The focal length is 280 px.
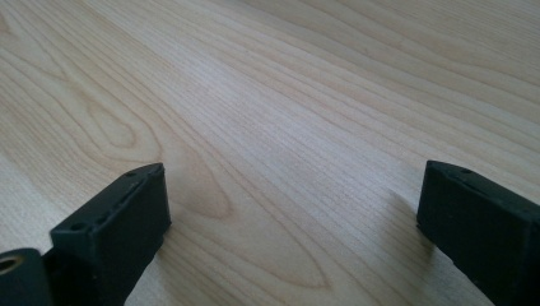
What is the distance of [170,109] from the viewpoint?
0.120 meters

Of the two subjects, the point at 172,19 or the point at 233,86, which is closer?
the point at 233,86

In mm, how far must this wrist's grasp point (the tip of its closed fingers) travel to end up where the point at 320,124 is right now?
23

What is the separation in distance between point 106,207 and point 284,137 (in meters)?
0.072

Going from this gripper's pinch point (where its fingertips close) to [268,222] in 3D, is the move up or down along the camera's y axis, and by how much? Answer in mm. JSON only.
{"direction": "down", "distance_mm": 18}

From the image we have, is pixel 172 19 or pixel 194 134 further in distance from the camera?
pixel 172 19

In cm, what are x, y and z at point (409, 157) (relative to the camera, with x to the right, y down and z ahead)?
(5.6, 0.2, 11.1)

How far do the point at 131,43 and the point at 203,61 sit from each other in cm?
3.9

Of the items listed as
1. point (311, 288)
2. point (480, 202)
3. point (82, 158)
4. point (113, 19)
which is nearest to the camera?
point (480, 202)

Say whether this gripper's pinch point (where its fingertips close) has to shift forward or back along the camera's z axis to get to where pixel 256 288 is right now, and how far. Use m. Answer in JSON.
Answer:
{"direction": "back", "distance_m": 0.024}

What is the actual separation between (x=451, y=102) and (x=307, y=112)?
6.5 cm

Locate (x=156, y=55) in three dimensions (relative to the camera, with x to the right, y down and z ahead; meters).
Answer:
(-0.056, -0.048, 0.135)

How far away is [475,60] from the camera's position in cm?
13.5

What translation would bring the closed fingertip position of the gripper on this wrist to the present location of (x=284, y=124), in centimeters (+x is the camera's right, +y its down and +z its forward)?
(-0.2, -1.9, 0.5)

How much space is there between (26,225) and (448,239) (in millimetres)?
137

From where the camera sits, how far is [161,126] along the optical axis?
0.116 m

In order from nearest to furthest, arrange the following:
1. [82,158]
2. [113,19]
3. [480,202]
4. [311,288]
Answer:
[480,202] → [311,288] → [82,158] → [113,19]

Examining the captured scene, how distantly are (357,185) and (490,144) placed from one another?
6.1 cm

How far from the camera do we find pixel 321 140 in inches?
4.49

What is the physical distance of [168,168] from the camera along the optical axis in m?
0.108

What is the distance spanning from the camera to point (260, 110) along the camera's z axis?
121 mm

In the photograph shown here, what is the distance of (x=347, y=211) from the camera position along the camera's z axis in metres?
0.101

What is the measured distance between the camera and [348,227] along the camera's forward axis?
0.098 m

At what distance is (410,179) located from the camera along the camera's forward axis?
0.107m

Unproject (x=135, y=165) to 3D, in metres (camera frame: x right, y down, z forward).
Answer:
(-0.052, 0.005, 0.108)

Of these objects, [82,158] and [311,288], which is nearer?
[311,288]

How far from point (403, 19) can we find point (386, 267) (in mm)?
129
